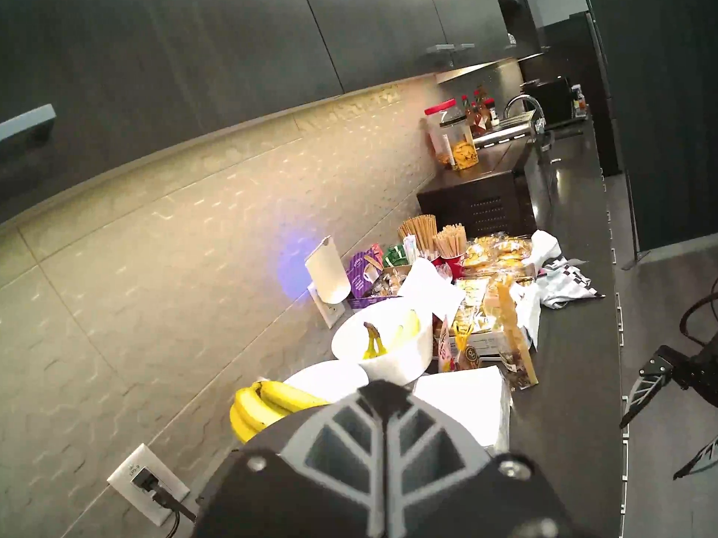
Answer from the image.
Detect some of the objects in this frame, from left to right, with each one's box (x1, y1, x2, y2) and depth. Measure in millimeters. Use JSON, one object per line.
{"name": "white power outlet", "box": [107, 443, 189, 526], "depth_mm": 485}
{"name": "yellow banana", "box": [229, 404, 256, 443], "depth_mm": 541}
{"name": "yellow banana", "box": [234, 387, 286, 432], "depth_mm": 532}
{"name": "yellow banana", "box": [254, 381, 329, 412], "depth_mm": 563}
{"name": "white bowl", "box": [285, 360, 369, 403], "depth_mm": 655}
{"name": "white power outlet", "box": [307, 283, 346, 328], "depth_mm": 863}
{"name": "white bowl", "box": [332, 298, 433, 385], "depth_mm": 690}
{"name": "purple snack bag", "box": [347, 246, 382, 298], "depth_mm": 950}
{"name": "yellow banana", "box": [387, 309, 421, 352], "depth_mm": 796}
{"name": "cup of wooden sticks", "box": [398, 214, 438, 260], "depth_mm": 1167}
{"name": "white box", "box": [412, 366, 511, 454], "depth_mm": 620}
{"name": "plastic jar with red lid", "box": [424, 98, 456, 167], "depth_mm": 1323}
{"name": "cup of wooden sticks", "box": [435, 224, 467, 279], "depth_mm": 1138}
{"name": "white box", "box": [449, 329, 531, 356], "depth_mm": 778}
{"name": "black and white cloth", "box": [535, 257, 605, 309], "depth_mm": 932}

